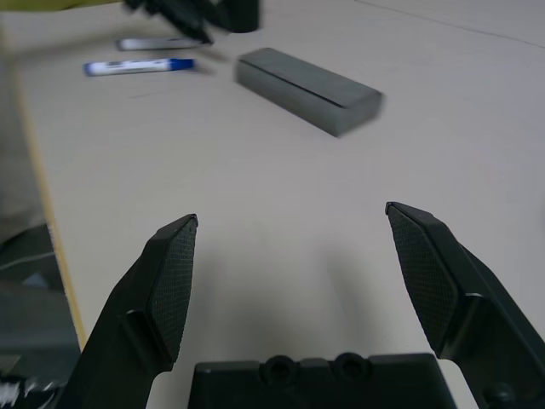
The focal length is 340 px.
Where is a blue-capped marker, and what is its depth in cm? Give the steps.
Pixel: (163, 64)
Edge pixels: (83, 69), (193, 63)
Size in pixels = sqrt((193 - 83)^2 + (69 - 63)^2) = 110 px
Real size: about 12.6 cm
Depth = focal length * real size / size in pixels = 340 * 12.6 / 110 = 38.9 cm
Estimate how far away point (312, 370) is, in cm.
6.2
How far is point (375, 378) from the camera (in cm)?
6.0
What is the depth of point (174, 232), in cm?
10.8
